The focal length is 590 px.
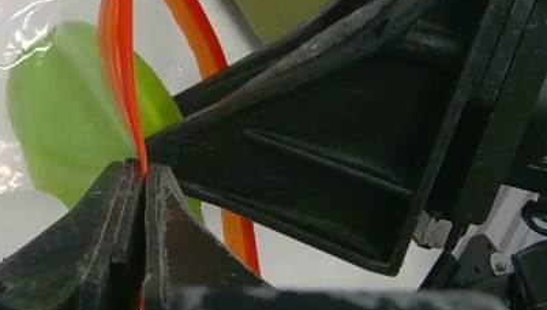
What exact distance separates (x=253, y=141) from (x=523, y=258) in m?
0.417

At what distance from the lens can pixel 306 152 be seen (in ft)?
0.567

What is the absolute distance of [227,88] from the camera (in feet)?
0.672

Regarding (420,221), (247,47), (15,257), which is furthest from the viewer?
(247,47)

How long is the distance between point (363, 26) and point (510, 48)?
37mm

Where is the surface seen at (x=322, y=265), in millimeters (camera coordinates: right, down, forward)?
(38, 92, 524)

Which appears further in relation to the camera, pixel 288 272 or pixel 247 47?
pixel 247 47

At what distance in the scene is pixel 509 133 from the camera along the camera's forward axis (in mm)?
167

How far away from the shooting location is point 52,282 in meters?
0.075

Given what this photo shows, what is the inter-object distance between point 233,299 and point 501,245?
1.862 ft

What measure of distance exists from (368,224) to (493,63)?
0.179 ft

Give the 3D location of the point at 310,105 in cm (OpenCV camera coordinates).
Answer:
(1.0, -1.4, 17.1)

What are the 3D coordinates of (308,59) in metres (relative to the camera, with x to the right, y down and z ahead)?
(0.009, -0.027, 0.169)

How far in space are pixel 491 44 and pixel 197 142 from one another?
0.271 feet

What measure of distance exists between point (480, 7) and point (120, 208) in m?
0.105

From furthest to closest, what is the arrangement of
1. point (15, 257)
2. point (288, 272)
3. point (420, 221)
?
point (288, 272) → point (420, 221) → point (15, 257)

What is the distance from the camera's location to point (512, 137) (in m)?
0.168

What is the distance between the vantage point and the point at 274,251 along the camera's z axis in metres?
0.496

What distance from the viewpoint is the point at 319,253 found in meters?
0.527

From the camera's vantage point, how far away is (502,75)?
16.1cm

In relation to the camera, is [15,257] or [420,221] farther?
[420,221]

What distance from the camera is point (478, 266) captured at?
1.893ft
